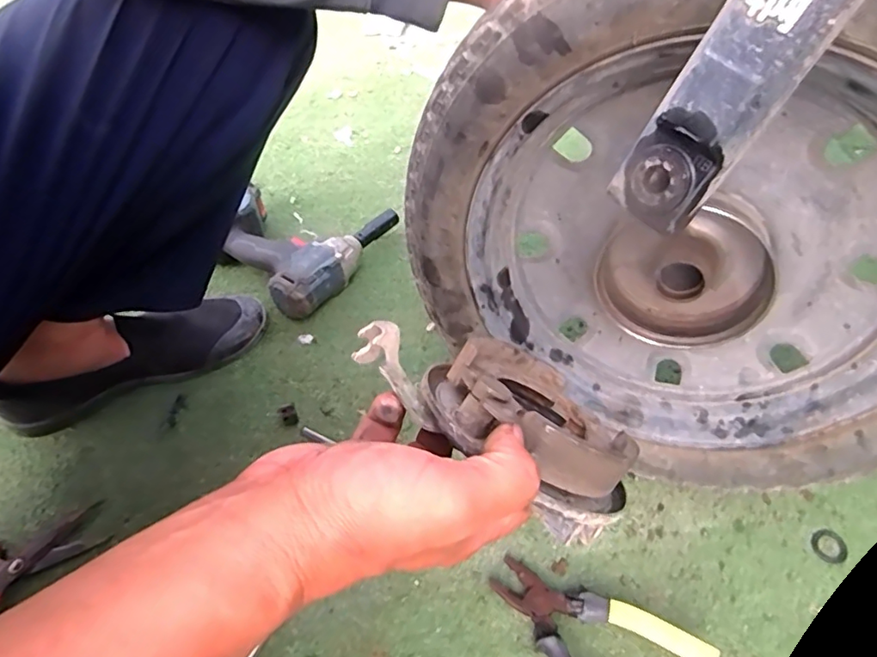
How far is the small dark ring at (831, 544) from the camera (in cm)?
48.3
